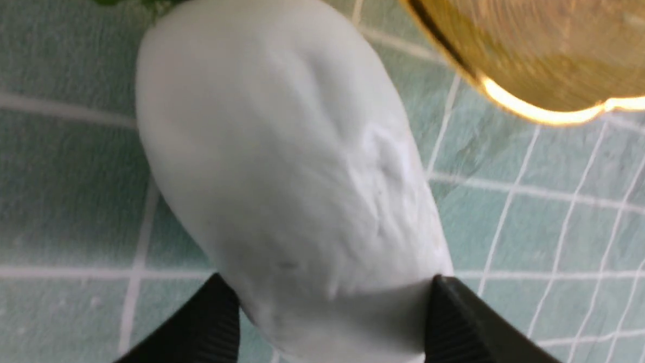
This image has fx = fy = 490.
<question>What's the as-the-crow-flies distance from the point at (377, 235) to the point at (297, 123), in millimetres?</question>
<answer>27 mm</answer>
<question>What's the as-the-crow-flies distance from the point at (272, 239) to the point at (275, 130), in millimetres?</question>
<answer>20 mm</answer>
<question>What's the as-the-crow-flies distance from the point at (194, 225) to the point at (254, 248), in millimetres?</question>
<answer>12 mm</answer>
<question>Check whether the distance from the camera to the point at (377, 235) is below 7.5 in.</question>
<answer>yes</answer>
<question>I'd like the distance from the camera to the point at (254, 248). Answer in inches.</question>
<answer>3.5 in</answer>
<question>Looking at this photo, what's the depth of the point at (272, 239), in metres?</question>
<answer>0.087 m</answer>
